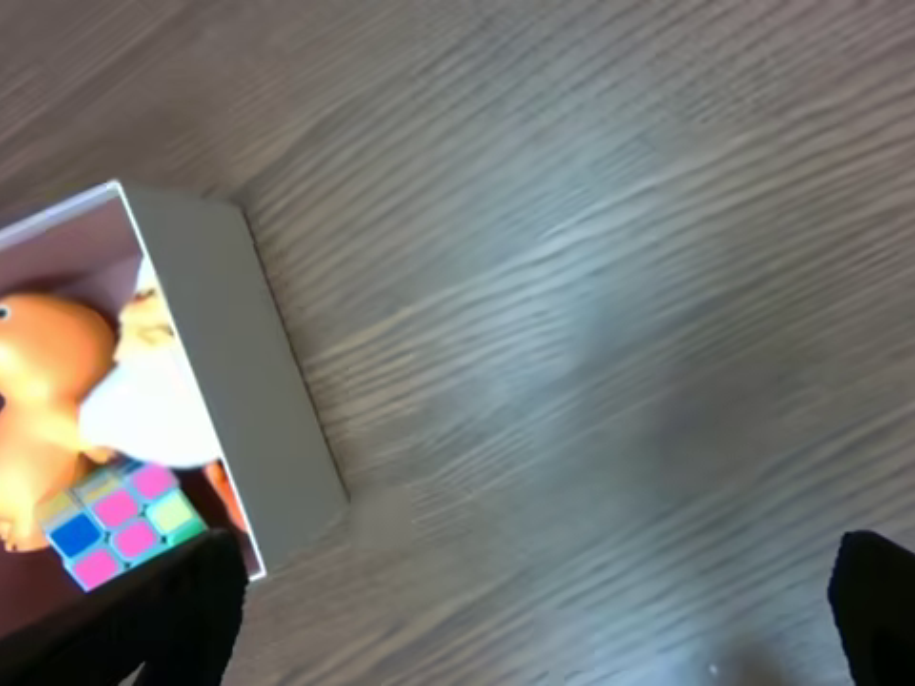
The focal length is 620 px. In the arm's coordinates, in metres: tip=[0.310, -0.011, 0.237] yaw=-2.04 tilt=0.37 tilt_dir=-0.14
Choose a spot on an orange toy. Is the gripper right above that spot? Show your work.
Orange toy: at (39, 412)
Spot straight below the gripper: (585, 370)
Error right in the image ≈ -0.288 m
Error up in the image ≈ -0.024 m
Image right, in the arm's axes = (cos(yaw), sin(yaw)) = (cos(-2.04), sin(-2.04)) = (-0.452, -0.892)
Image up, in the arm's axes = (-sin(yaw), cos(yaw)) = (0.892, -0.452)
Move = error right × image right + error up × image up = -0.288 × (-0.452, -0.892) + (-0.024) × (0.892, -0.452) = (0.109, 0.268) m
New position = tip + move = (0.310, -0.011) + (0.109, 0.268) = (0.419, 0.257) m
Distance to move = √(0.109² + 0.268²) = 0.289 m
Lined up (within 0.02 m)? 0.289 ≥ 0.02, so no
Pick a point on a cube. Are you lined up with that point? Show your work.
Cube: at (115, 524)
Spot straight below the gripper: (585, 370)
Error right in the image ≈ -0.239 m
Error up in the image ≈ -0.080 m
Image right, in the arm's axes = (cos(yaw), sin(yaw)) = (cos(-2.04), sin(-2.04)) = (-0.452, -0.892)
Image up, in the arm's axes = (-sin(yaw), cos(yaw)) = (0.892, -0.452)
Move = error right × image right + error up × image up = -0.239 × (-0.452, -0.892) + (-0.080) × (0.892, -0.452) = (0.037, 0.249) m
New position = tip + move = (0.310, -0.011) + (0.037, 0.249) = (0.347, 0.238) m
Distance to move = √(0.037² + 0.249²) = 0.252 m
Lined up (within 0.02 m)? 0.252 ≥ 0.02, so no
